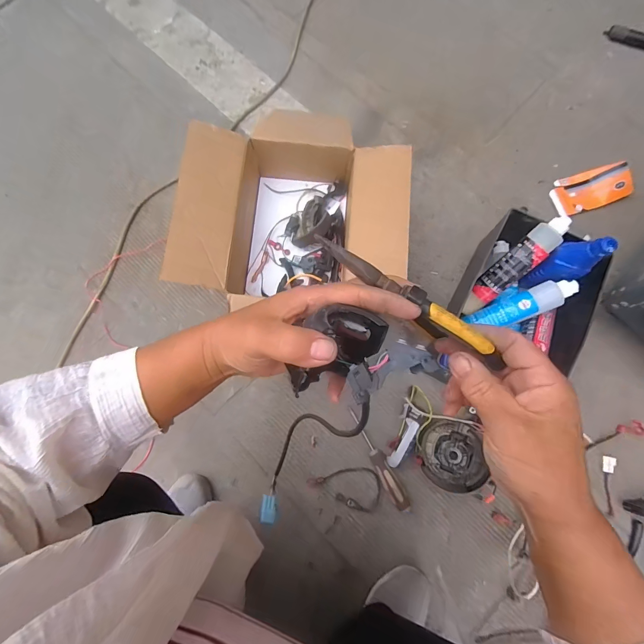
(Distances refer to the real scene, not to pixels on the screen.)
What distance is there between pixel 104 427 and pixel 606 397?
84.6 centimetres

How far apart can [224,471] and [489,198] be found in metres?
0.81

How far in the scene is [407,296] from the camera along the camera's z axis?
0.23 m

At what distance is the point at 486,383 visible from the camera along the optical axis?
0.730 feet

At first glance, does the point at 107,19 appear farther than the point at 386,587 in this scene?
Yes

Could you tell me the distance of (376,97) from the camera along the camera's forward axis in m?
0.82

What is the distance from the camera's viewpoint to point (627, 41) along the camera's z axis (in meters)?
0.83

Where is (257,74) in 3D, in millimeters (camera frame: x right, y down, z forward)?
(-162, -624, 835)

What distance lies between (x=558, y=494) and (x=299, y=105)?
903 millimetres

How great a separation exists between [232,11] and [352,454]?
1.15 metres

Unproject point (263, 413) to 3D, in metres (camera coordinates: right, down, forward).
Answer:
(-0.115, 0.180, 0.648)

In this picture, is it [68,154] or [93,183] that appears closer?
[93,183]

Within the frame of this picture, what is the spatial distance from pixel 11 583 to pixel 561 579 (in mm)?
314

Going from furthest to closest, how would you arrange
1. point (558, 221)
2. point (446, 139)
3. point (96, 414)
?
1. point (446, 139)
2. point (558, 221)
3. point (96, 414)

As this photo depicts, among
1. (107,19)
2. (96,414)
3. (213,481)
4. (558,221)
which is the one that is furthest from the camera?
(107,19)

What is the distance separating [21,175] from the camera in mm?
814

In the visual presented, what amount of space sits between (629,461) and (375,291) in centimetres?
72.0

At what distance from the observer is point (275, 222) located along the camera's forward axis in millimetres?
720

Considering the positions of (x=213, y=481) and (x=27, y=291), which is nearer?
(x=213, y=481)

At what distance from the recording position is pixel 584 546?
0.20 metres

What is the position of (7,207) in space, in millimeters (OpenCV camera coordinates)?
(-765, -279, 806)

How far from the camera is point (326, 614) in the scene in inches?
22.76

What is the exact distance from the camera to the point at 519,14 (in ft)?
2.81
